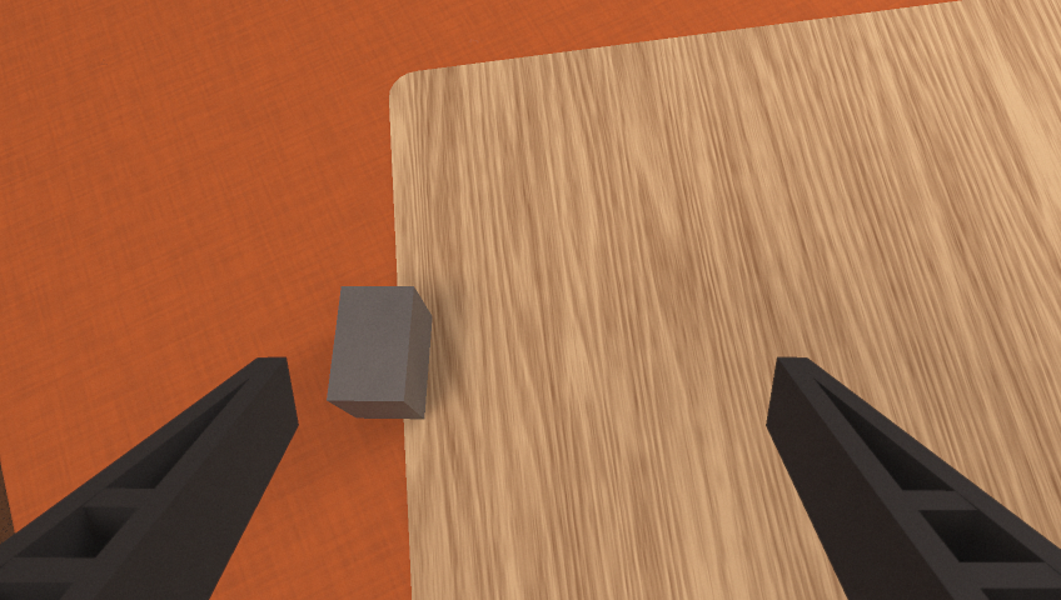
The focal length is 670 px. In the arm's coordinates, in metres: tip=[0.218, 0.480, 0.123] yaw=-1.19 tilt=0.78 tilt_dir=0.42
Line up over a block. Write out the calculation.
Block: at (380, 353)
Going straight down, the gripper lands at: (555, 487)
Gap right in the image ≈ -0.059 m
Gap up in the image ≈ 0.043 m
Image right, in the arm's axes = (cos(yaw), sin(yaw)) = (cos(-1.19), sin(-1.19)) = (0.372, -0.928)
Image up, in the arm's axes = (-sin(yaw), cos(yaw)) = (0.928, 0.372)
Move = gap right × image right + gap up × image up = -0.059 × (0.372, -0.928) + 0.043 × (0.928, 0.372) = (0.018, 0.071) m
New position = tip + move = (0.218, 0.480) + (0.018, 0.071) = (0.236, 0.551) m
Length of the move = √(0.018² + 0.071²) = 0.073 m
Lined up already (within 0.02 m)? 0.073 ≥ 0.02, so no
